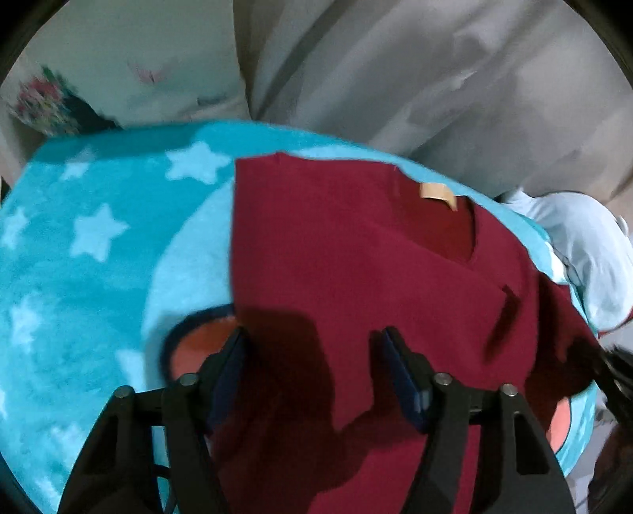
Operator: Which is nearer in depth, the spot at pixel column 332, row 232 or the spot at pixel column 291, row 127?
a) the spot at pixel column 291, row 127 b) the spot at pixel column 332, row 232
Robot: b
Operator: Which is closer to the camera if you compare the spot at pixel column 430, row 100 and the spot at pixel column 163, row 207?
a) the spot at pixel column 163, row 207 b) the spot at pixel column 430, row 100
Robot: a
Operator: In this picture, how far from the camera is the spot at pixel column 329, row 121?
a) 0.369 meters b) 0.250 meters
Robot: b
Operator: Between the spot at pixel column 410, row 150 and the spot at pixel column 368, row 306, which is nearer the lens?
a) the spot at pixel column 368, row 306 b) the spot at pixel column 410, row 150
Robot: a
